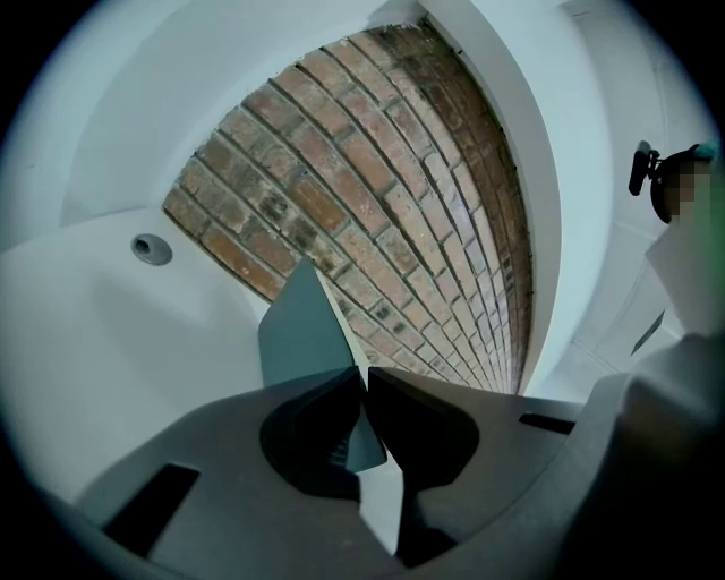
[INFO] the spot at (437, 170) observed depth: 304 mm
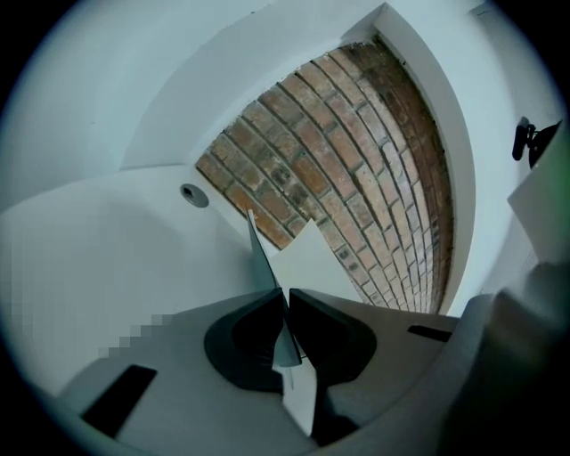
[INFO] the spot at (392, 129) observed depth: 280 mm
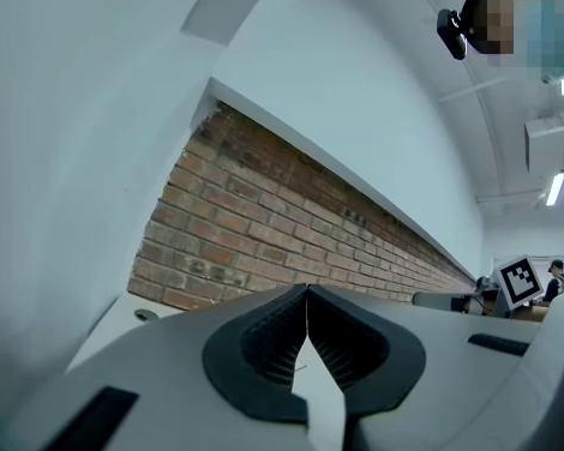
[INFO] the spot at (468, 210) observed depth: 1819 mm
